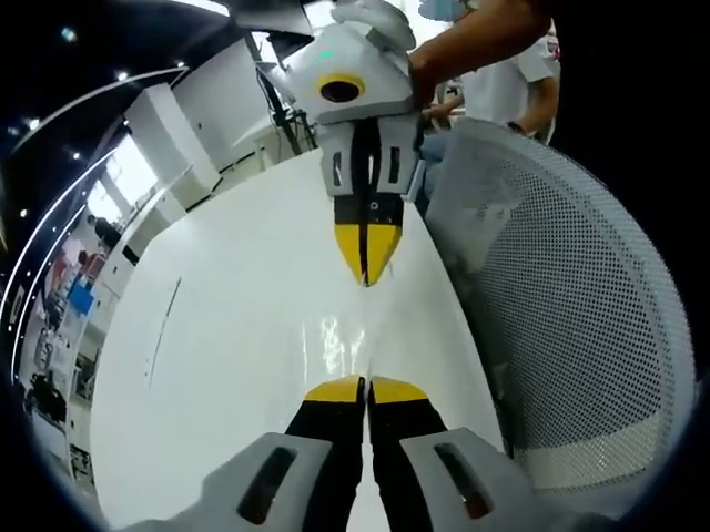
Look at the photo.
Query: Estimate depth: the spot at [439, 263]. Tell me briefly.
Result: Around 29.2 centimeters.
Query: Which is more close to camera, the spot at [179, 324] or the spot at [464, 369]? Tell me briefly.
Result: I'd say the spot at [464, 369].
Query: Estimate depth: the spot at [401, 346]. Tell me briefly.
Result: Roughly 23.9 centimeters from the viewpoint.
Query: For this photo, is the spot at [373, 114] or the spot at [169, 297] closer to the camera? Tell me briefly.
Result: The spot at [373, 114] is closer to the camera.
